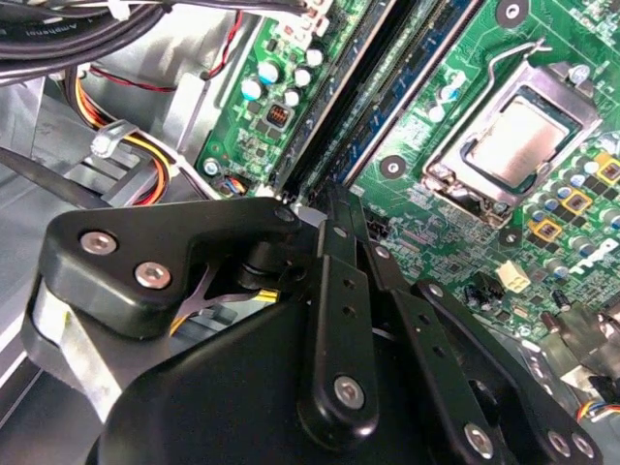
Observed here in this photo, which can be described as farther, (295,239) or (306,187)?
(306,187)

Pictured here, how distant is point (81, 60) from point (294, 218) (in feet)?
0.254

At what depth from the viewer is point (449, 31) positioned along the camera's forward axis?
0.449 feet

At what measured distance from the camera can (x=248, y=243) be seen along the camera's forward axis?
4.28 inches

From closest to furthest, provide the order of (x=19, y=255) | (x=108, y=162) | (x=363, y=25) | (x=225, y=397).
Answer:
1. (x=225, y=397)
2. (x=19, y=255)
3. (x=363, y=25)
4. (x=108, y=162)

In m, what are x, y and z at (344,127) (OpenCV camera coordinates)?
(0.016, -0.045, 0.170)

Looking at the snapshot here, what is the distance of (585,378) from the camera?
0.210 m

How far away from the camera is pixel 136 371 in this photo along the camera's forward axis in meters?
0.068

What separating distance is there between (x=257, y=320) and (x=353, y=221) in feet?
0.241

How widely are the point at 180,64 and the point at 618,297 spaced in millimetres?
264

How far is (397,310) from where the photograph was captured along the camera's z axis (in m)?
0.097

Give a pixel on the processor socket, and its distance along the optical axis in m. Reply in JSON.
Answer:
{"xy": [518, 136], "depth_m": 0.163}

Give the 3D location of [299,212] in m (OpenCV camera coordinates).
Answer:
(-0.003, -0.006, 0.138)

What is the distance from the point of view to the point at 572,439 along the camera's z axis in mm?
84

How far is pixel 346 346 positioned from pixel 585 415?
8.37 inches

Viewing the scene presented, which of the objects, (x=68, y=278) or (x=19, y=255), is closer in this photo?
(x=68, y=278)

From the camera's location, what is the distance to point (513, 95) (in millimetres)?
155

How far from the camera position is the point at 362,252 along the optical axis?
130 millimetres
